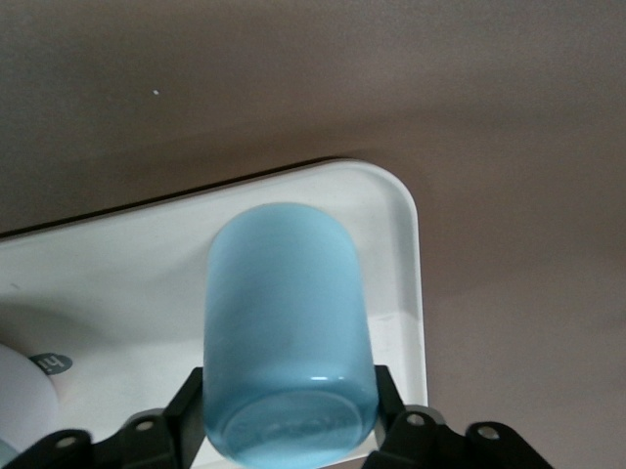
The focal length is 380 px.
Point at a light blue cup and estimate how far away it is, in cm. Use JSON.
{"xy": [291, 395], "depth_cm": 11.2}
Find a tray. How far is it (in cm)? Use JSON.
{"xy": [103, 292], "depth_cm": 18.1}
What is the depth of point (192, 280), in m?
0.185
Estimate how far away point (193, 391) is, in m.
0.135
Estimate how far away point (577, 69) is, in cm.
15.7
